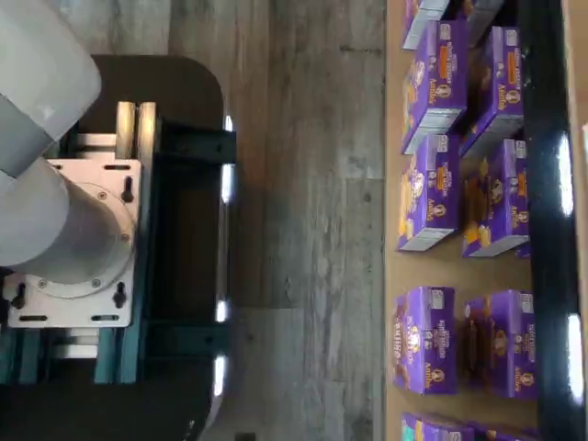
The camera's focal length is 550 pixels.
### What's the camera depth reading for the spot at pixel (451,407), in mm? Roughly is fine.
906

### Which sits further from the lens, the spot at pixel (391,96) or the spot at pixel (471,385)?
spot at pixel (391,96)

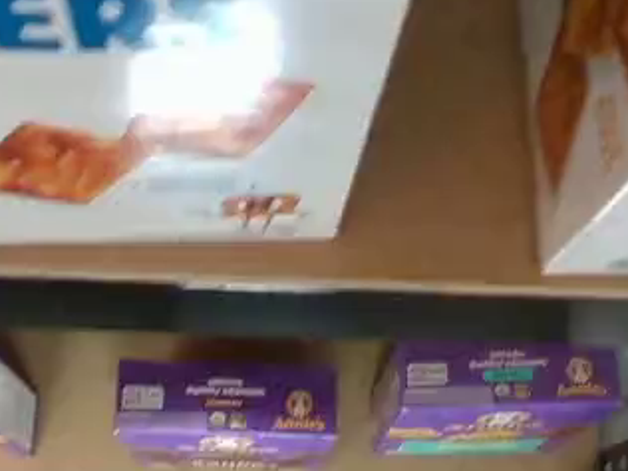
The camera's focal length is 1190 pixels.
### What's the camera depth reading for the spot at pixel (577,287), in mm? Roughly is fine.
301

### Which sits further from the lens, the spot at pixel (56,70) or the spot at pixel (334,261)?
spot at pixel (334,261)

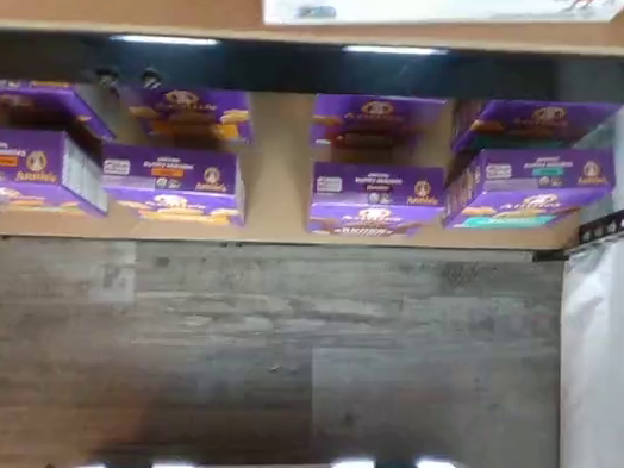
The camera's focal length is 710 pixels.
### What's the camera depth reading for the spot at pixel (105,254), in mm? Roughly is fine.
1003

